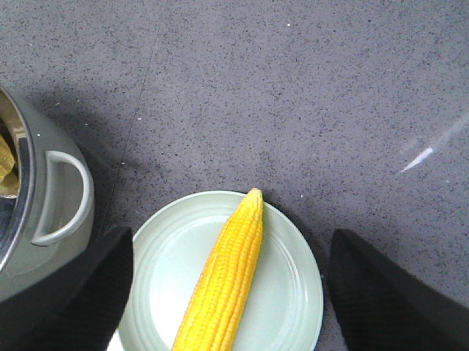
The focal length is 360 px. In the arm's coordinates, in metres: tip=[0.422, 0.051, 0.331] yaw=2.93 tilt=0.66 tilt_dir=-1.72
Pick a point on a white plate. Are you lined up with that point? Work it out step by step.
White plate: at (282, 317)
Spot straight below the gripper: (238, 264)
Offset right in the picture ≈ 0.044 m
Offset up in the picture ≈ -0.048 m
Picture right, in the arm's axes = (cos(yaw), sin(yaw)) = (cos(2.93), sin(2.93)) = (-0.978, 0.210)
Picture up, in the arm's axes = (-sin(yaw), cos(yaw)) = (-0.210, -0.978)
Move = offset right * picture right + offset up * picture up = 0.044 * (-0.978, 0.210) + (-0.048) * (-0.210, -0.978) = (-0.033, 0.056) m
Goal = tip + move = (0.422, 0.051) + (-0.033, 0.056) = (0.389, 0.107) m
Distance to move = sqrt((-0.033)^2 + 0.056^2) = 0.065 m
Lined up (within 0.02 m)? 0.065 >= 0.02, so no
